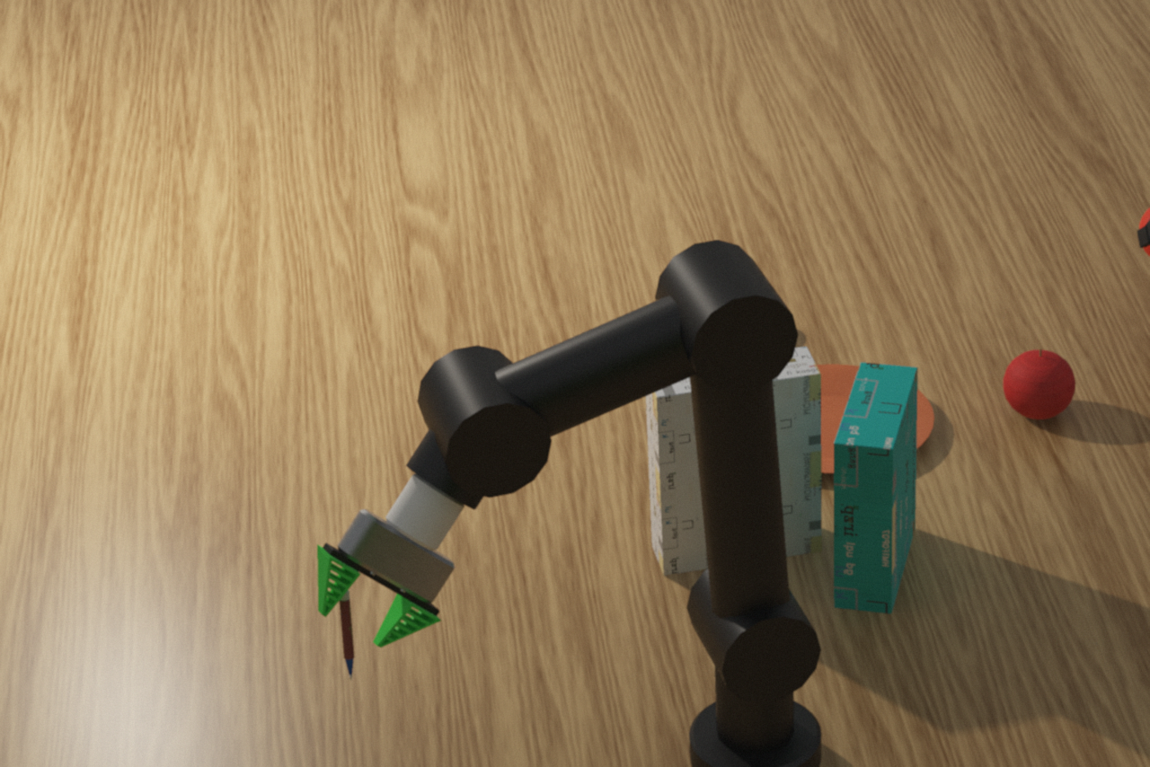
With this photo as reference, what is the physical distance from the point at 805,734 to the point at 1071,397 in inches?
26.34

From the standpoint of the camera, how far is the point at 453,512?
257.4cm

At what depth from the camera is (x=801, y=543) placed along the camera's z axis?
307.6cm

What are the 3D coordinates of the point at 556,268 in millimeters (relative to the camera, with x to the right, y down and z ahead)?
(-23, -141, 3629)

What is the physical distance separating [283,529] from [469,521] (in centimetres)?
20.1

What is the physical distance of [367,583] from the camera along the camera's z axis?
3.08 m

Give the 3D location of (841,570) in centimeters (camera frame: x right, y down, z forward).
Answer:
(27.0, 19.0, 297.4)

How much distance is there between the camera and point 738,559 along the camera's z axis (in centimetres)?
263.4

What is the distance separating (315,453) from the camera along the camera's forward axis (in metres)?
3.30

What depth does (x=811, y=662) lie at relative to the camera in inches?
105.99

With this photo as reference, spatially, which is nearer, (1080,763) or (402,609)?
(402,609)

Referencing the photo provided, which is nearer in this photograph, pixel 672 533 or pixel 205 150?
pixel 672 533

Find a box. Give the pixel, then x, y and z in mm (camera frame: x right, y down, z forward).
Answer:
(875, 487), at (298, 103, 2911)

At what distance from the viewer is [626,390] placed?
253.4cm

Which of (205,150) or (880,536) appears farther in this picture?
(205,150)

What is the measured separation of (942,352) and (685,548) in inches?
20.63

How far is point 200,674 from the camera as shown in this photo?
2.96 metres

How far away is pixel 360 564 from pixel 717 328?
0.38 meters
